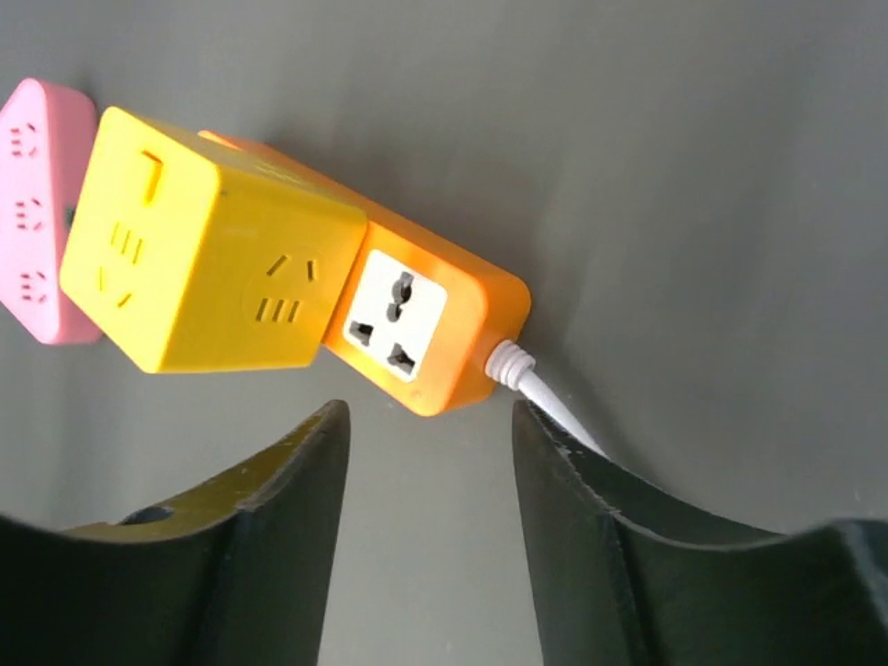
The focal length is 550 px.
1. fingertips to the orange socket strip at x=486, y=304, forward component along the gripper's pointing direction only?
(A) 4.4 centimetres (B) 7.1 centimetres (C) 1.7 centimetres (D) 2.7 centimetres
D
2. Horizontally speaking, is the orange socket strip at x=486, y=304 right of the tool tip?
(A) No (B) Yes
B
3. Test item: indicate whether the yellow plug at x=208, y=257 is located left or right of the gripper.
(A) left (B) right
A
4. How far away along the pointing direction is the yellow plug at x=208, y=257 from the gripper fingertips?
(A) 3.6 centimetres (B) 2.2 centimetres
B
